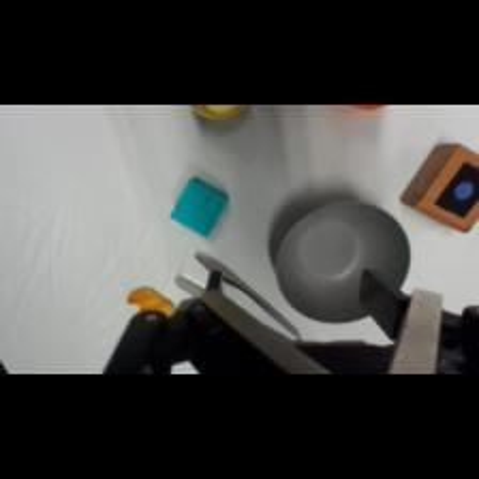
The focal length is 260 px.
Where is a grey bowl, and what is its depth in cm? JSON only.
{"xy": [321, 261], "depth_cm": 40.0}
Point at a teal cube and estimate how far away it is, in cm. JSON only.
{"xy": [199, 206], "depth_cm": 33.0}
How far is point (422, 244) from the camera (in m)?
0.396
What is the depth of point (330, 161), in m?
0.360
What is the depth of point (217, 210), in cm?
33.3
